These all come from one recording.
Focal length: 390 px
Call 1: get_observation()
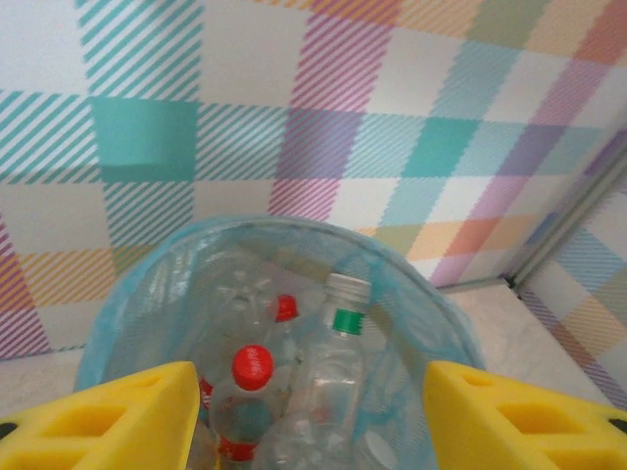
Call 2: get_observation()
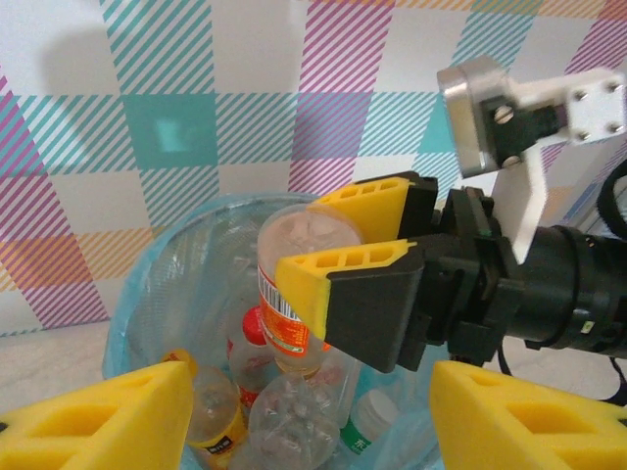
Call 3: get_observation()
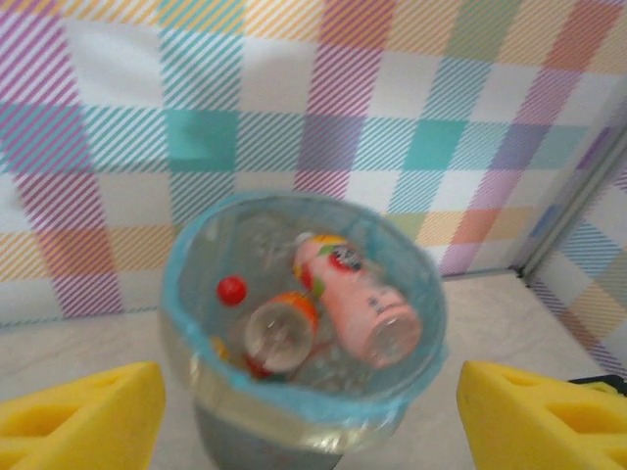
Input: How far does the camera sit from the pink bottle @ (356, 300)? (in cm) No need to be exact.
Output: 32 cm.
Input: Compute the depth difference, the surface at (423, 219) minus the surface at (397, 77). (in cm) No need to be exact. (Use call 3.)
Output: 20 cm.
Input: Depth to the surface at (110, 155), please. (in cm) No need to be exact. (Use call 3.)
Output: 47 cm.
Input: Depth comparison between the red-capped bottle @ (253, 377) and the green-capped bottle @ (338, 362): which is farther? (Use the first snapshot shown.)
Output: The green-capped bottle.
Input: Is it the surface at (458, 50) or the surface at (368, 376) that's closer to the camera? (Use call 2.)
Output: The surface at (368, 376).
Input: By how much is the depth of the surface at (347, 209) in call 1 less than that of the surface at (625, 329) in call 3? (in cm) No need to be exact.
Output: 21 cm.
